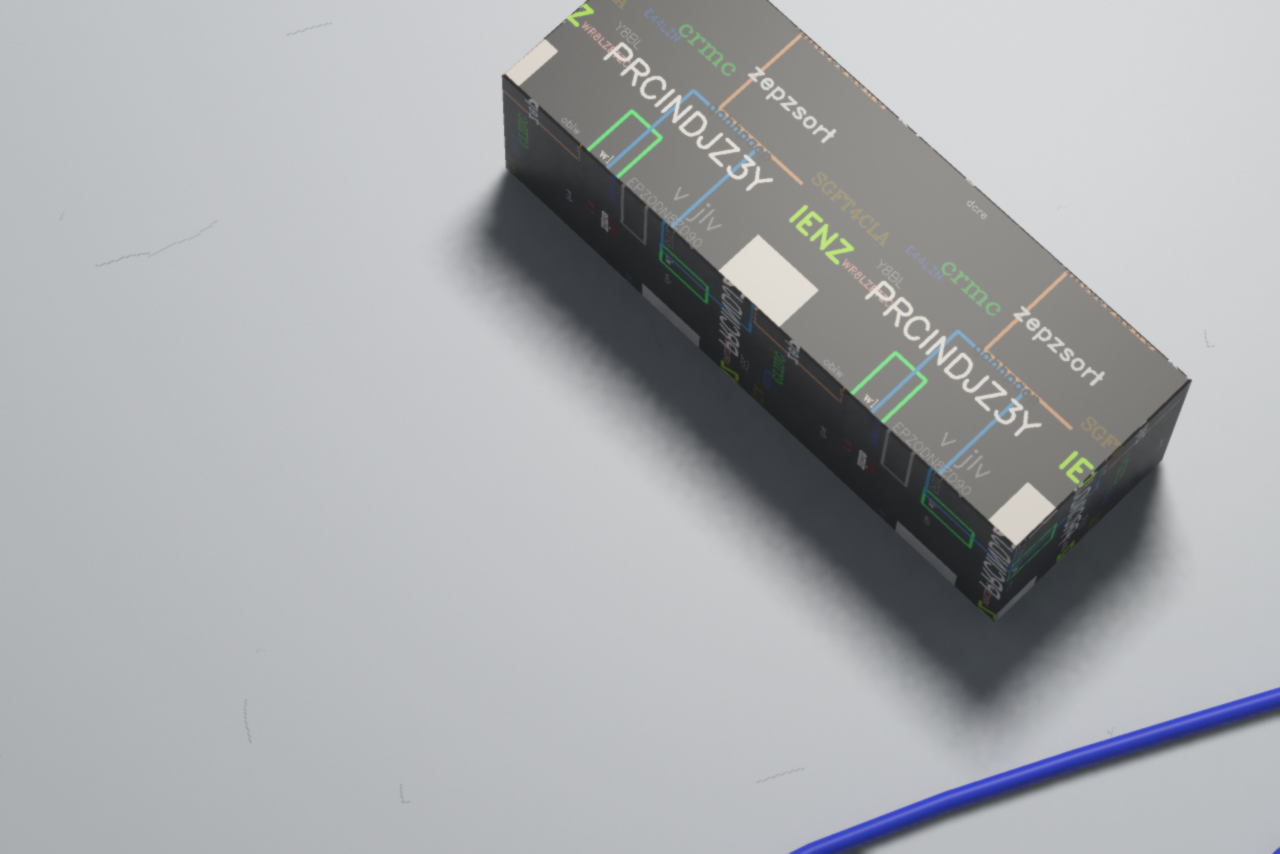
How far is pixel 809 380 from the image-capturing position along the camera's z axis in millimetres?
1157

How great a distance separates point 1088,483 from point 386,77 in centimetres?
26.2

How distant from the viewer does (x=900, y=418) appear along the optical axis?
1137 mm

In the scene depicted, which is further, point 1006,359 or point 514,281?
point 514,281

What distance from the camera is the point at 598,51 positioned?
1178mm

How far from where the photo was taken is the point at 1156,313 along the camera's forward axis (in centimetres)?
122.1

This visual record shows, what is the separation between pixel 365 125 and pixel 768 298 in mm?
160

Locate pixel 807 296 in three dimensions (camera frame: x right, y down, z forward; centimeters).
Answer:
(4.7, -3.7, 115.1)

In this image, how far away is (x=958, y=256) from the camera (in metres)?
1.16

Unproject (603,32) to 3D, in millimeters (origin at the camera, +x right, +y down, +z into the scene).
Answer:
(-11, -115, 1180)

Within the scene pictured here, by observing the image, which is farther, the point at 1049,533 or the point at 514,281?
the point at 514,281

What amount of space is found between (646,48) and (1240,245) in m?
0.20

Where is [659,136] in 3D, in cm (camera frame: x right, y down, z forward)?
(0.6, -8.4, 116.8)

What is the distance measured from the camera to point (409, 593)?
1.19 metres

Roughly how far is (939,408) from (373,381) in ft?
0.58

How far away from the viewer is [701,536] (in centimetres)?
119.3

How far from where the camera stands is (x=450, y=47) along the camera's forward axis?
49.21 inches

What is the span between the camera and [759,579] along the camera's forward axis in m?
1.19

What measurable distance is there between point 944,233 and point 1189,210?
110mm

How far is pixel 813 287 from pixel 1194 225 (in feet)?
0.48
